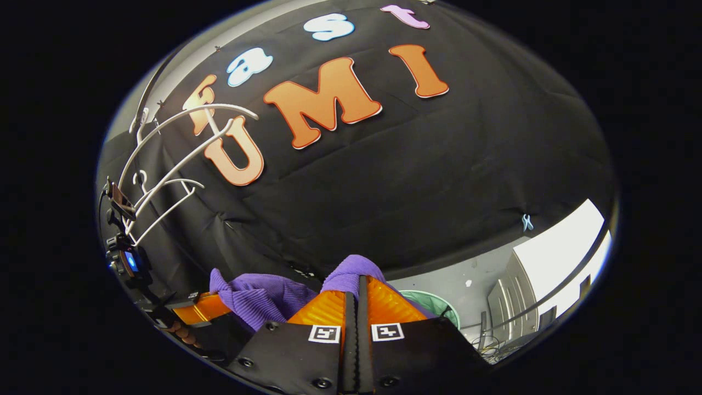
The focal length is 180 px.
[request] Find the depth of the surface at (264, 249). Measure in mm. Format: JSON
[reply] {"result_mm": 894}
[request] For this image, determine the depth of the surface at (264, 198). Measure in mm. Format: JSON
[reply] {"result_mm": 765}
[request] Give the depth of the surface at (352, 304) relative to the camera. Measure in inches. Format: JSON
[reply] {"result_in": 3.6}
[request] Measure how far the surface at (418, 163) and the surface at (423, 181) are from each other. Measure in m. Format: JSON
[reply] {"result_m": 0.097}
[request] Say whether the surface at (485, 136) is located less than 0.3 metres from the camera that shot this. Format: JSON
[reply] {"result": false}
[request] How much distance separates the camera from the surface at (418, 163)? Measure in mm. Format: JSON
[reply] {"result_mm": 675}
